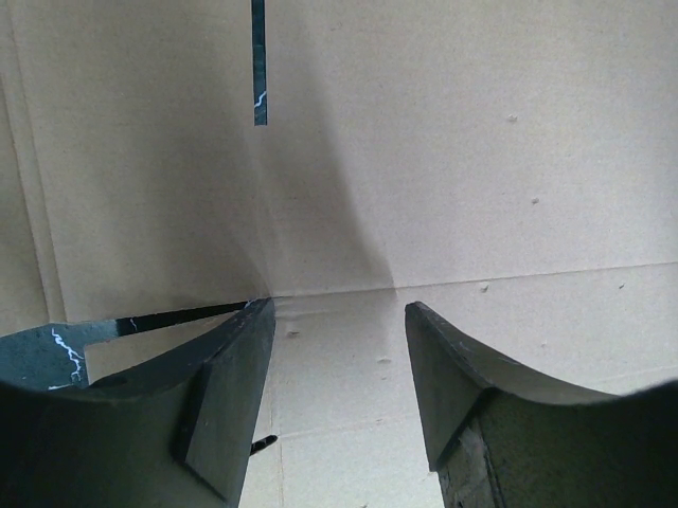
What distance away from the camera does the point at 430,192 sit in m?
0.152

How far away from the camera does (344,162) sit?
140mm

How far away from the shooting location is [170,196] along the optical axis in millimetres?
126

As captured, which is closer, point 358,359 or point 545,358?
point 358,359

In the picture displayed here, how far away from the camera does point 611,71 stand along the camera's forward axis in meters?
0.160

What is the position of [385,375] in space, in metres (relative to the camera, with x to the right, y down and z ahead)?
(0.018, 0.047, 0.166)

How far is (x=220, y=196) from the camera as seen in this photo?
13.0cm

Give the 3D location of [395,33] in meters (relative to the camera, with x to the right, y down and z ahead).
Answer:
(0.018, -0.073, 0.134)

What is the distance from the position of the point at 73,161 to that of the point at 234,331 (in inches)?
2.66

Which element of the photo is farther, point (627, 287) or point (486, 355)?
point (627, 287)

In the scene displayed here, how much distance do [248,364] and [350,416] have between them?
7.3cm

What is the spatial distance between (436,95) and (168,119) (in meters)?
0.088

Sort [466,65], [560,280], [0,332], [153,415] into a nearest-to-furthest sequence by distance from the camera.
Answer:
[153,415] < [0,332] < [466,65] < [560,280]

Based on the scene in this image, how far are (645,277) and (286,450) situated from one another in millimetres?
183

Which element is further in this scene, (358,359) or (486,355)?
(358,359)

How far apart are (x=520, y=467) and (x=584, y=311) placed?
155 millimetres

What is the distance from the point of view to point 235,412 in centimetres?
10.0

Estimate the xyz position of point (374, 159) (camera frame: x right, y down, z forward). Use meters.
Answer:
(0.012, -0.034, 0.143)

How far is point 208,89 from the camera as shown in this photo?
0.401 ft

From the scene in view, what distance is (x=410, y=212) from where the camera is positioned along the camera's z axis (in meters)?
0.152

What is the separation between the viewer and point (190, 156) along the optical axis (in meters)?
0.125

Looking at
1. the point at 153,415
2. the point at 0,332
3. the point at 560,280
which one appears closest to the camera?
the point at 153,415

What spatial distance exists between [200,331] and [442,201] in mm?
98
